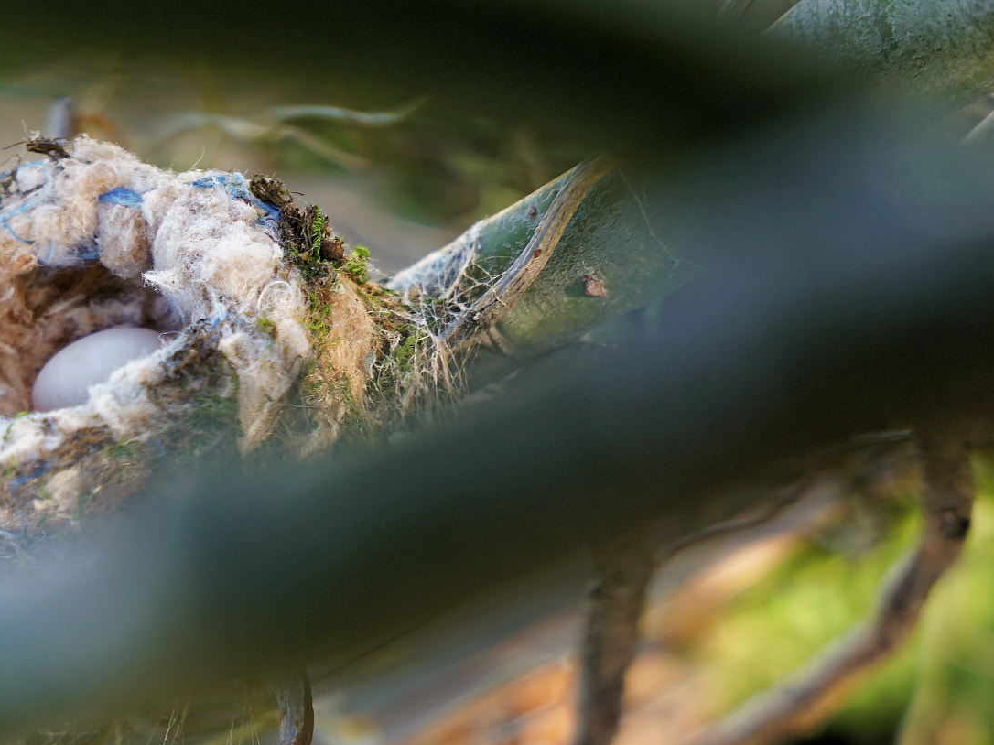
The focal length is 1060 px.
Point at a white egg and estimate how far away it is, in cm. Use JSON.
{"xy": [88, 366], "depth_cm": 9.5}
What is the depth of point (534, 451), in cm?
4.3
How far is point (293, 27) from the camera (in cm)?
4.6
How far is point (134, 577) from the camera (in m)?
0.044
